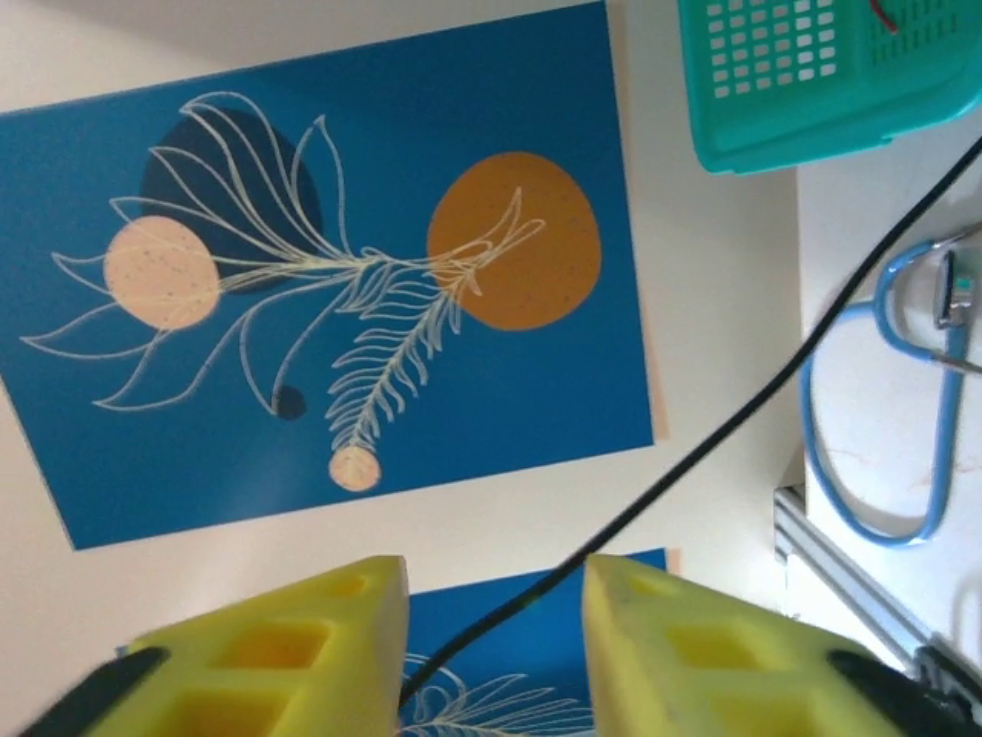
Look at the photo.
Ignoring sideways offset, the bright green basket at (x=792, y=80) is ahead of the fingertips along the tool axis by 383 mm.
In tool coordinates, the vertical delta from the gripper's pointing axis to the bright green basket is 65 mm up.
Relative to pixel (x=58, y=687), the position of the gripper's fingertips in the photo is higher.
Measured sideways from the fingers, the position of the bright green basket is 201 mm right.
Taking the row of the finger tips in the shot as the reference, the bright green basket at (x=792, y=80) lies above it.
